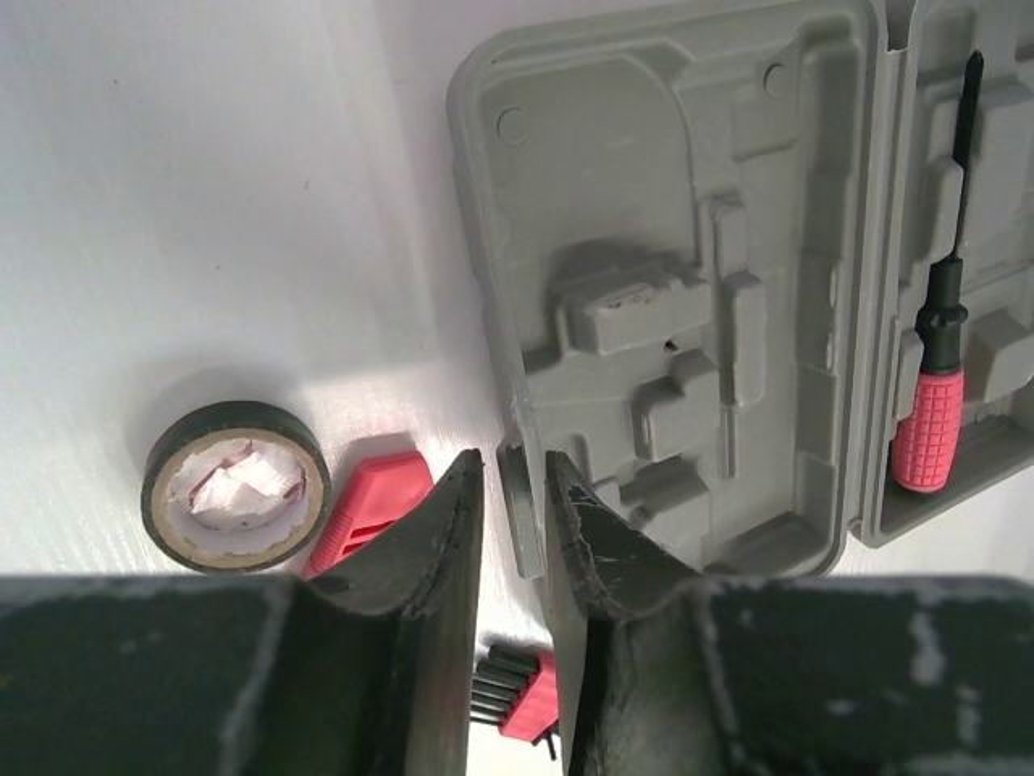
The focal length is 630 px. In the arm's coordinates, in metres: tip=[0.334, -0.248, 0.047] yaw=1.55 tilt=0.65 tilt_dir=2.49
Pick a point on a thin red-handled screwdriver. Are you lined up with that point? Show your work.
Thin red-handled screwdriver: at (929, 429)
Where the gripper would land, going straight down: (462, 413)
Error right in the picture: about 0.181 m
Error up in the picture: about -0.031 m
Picture right, in the arm's axes = (cos(yaw), sin(yaw)) = (cos(1.55), sin(1.55)) = (0.021, 1.000)
Picture up, in the arm's axes = (-sin(yaw), cos(yaw)) = (-1.000, 0.021)
Move = error right * picture right + error up * picture up = 0.181 * (0.021, 1.000) + (-0.031) * (-1.000, 0.021) = (0.035, 0.180) m
New position = tip + move = (0.334, -0.248) + (0.035, 0.180) = (0.369, -0.068) m
Length of the move = sqrt(0.035^2 + 0.180^2) = 0.183 m
Lined up (within 0.02 m)? 0.183 >= 0.02, so no
